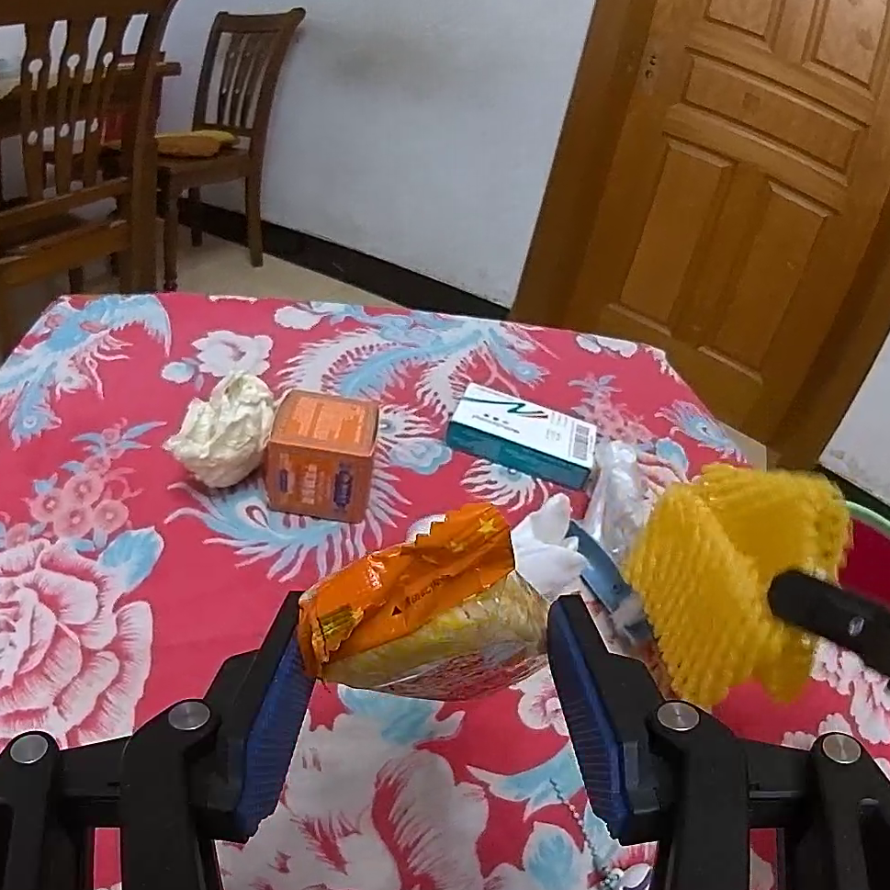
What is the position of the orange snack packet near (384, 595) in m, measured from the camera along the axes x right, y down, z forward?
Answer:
(-0.010, 0.025, 0.101)
